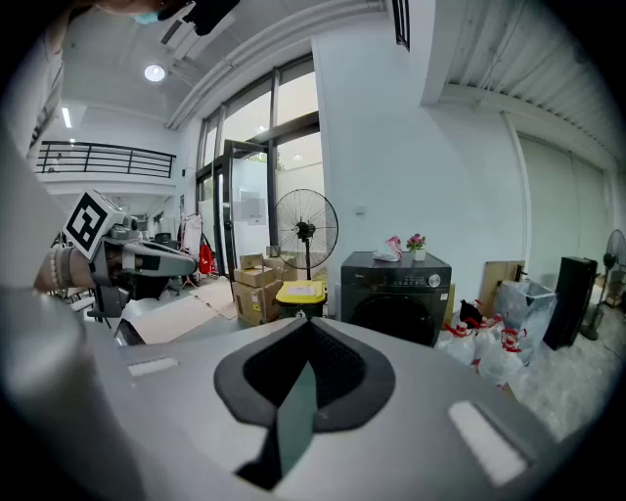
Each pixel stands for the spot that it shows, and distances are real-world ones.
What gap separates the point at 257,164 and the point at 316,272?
1.937 m

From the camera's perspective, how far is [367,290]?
76.3 cm

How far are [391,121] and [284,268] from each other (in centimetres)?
202.2

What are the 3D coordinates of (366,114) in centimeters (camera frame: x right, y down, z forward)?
(59.5, -141.7, 122.7)

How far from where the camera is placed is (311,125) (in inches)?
68.41

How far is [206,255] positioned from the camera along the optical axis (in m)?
2.642

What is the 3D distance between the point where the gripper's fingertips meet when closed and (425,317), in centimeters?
87.9

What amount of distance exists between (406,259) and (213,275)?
3.542m

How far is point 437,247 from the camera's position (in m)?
1.154

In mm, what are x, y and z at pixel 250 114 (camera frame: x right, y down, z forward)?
(-1173, -2563, 2199)

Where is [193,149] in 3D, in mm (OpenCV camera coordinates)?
(-3160, -2606, 2905)

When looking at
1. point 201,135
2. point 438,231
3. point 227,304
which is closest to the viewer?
point 438,231

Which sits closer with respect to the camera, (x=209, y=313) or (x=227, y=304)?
(x=209, y=313)

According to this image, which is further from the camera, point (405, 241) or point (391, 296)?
point (405, 241)

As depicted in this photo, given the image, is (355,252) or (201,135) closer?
(355,252)

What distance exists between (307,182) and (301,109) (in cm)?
122.9

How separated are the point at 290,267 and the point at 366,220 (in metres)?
1.029

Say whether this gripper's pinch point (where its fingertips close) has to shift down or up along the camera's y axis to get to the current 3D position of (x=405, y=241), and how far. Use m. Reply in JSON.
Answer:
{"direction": "up", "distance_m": 0.102}

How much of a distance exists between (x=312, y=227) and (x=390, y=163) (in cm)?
101.7

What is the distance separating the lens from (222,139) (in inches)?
102.39

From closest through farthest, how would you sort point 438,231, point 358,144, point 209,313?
1. point 438,231
2. point 358,144
3. point 209,313

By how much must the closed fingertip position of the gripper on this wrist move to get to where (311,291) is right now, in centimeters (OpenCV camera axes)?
(1.1, 31.1, 106.2)

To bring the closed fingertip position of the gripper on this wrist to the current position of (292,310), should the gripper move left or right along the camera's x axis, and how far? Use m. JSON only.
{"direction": "left", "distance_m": 0.138}

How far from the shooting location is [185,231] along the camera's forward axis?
2.523 metres

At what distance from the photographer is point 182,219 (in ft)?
8.635

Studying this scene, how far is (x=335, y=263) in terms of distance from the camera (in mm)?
1611

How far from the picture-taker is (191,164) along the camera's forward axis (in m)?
2.974
